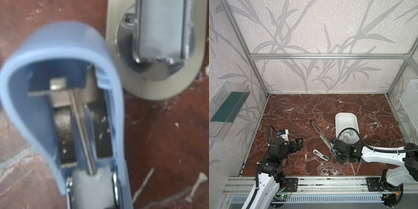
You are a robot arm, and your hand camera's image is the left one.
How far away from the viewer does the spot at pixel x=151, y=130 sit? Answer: 11.2 cm or so.
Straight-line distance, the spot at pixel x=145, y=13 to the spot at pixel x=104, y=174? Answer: Around 5.2 cm.
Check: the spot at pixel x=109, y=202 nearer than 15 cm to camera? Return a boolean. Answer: true
